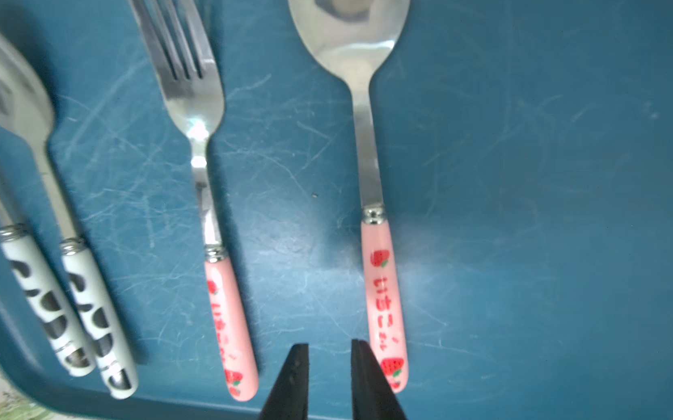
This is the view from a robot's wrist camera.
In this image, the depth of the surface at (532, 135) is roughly 9.9 centimetres.
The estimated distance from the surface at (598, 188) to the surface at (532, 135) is 3.3 centimetres.
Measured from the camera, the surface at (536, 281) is 11.9 centimetres away.
